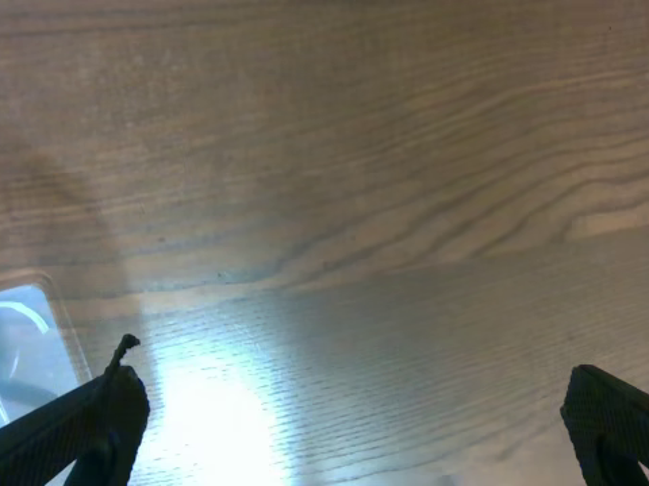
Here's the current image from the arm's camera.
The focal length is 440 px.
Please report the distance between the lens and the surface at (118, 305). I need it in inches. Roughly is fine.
13 in
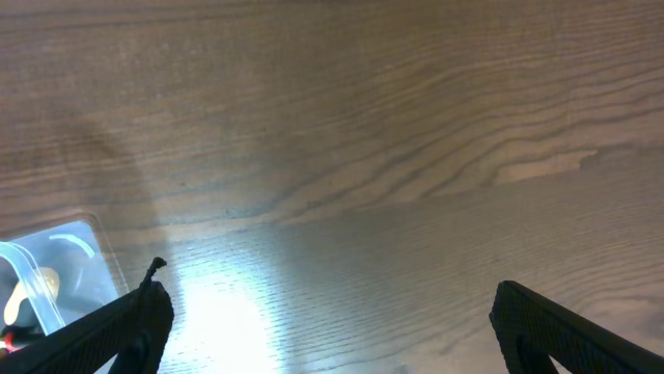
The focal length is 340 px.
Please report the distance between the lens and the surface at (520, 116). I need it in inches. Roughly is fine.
13 in
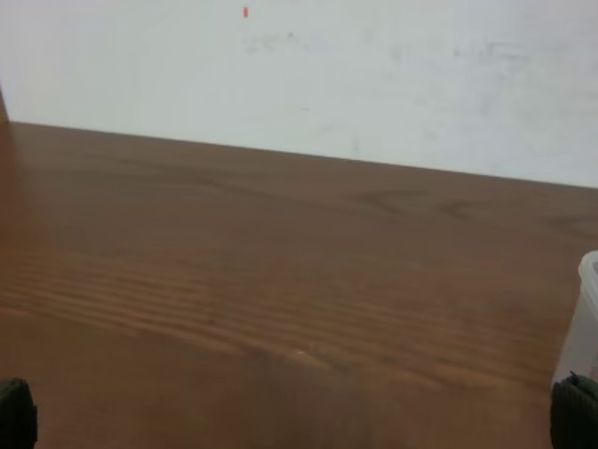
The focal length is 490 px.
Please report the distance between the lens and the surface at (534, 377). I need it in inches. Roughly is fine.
13 in
